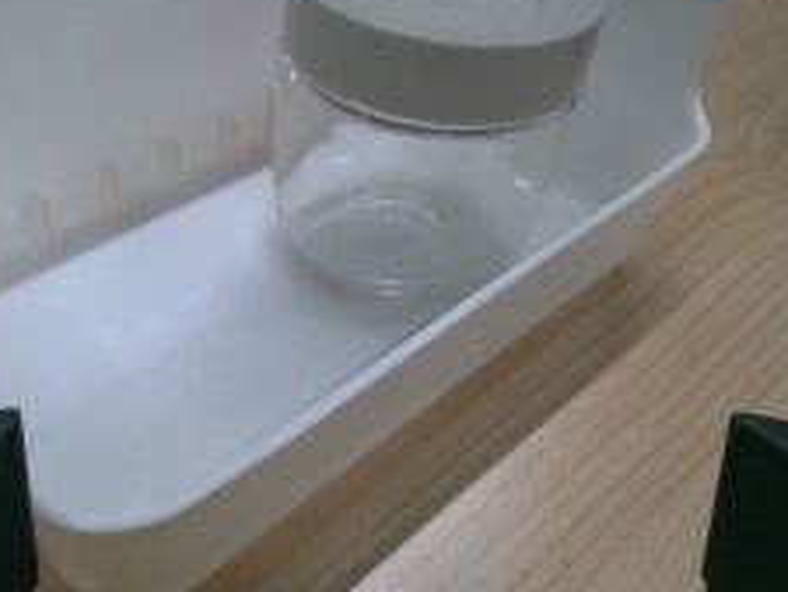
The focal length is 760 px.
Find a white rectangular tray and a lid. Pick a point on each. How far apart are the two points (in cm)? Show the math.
White rectangular tray: pixel (1, 127), depth ≈ 21.2 cm
Lid: pixel (443, 50), depth ≈ 16.3 cm
Gap in the image plane ≈ 11.5 cm
Depth gap = 21.2 − 16.3 = 4.9 cm
Distance = √(gap in the image plane² + depth gap²) = √(11.5² + 4.9²) = 12.5 cm
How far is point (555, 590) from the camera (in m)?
0.18
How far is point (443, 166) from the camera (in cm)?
18.4
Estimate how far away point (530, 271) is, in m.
0.17
